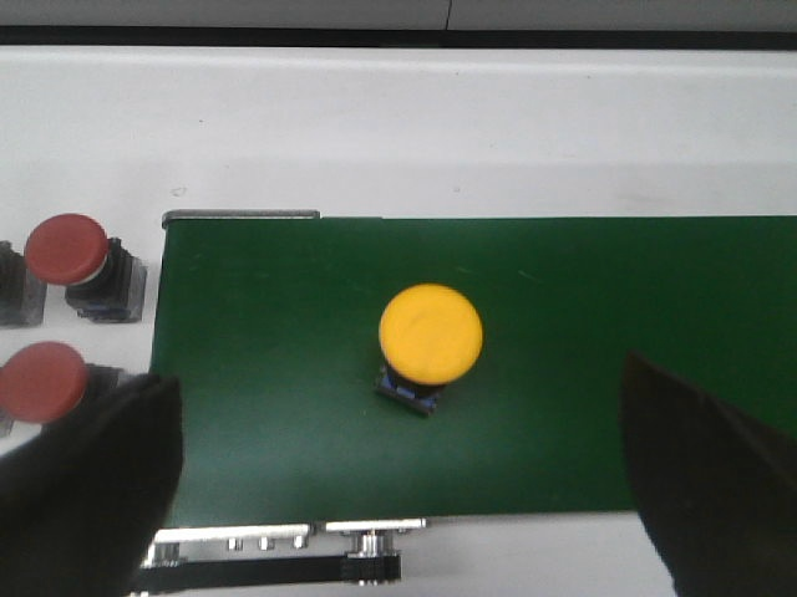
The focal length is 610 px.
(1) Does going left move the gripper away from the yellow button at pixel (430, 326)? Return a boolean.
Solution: true
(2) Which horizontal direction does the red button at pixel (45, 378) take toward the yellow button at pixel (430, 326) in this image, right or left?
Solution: right
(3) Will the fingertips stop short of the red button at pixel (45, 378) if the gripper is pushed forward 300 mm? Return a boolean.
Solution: false
